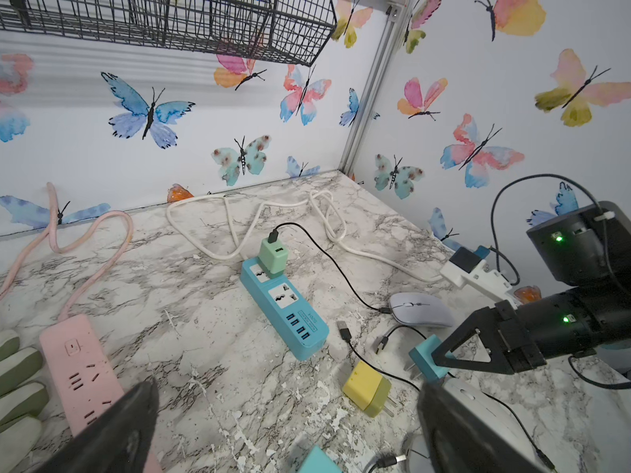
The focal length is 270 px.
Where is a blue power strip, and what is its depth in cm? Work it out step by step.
Location: (301, 327)
Edge pixels: (252, 258), (317, 350)
Apparent size = sqrt((317 - 252)^2 + (350 - 258)^2) = 113 px
Real size: about 15.8 cm
Distance from the camera = focal length * real size / apparent size = 270 * 15.8 / 113 = 37.8 cm
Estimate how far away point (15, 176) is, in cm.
38.5
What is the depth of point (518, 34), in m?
0.50
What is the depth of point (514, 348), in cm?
26.8
